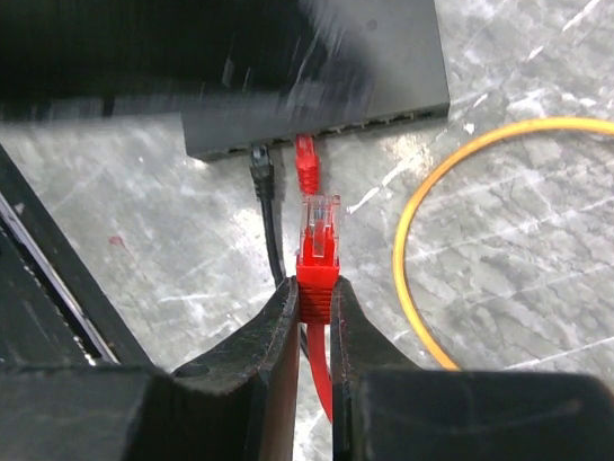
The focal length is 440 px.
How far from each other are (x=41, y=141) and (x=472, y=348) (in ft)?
1.087

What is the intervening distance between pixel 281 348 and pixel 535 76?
0.789 ft

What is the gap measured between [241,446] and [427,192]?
0.225 meters

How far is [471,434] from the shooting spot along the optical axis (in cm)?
3.0

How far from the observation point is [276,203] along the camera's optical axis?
0.286m

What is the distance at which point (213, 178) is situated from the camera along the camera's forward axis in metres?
0.298

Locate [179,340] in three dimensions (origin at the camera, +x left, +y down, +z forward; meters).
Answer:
(0.085, 0.074, 0.300)

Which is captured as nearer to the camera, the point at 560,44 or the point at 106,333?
the point at 560,44

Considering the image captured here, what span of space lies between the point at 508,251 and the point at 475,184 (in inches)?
1.71

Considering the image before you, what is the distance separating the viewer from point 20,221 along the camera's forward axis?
1.113 ft

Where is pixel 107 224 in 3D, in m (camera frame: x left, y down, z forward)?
(0.139, -0.004, 0.318)

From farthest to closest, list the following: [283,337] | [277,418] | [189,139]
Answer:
[189,139], [283,337], [277,418]

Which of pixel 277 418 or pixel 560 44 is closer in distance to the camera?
pixel 277 418

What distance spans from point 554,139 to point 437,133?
0.066m

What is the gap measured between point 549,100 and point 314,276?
197 millimetres

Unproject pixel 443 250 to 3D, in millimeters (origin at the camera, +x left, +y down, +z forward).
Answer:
(-81, 12, 258)

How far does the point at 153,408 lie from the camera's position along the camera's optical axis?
0.106 feet

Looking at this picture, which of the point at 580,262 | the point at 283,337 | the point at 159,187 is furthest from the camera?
the point at 159,187

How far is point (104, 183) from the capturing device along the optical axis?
0.320m

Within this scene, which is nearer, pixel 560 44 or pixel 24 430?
pixel 24 430

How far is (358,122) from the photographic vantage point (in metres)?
0.252

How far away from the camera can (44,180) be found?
33.3 cm

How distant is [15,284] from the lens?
333 mm
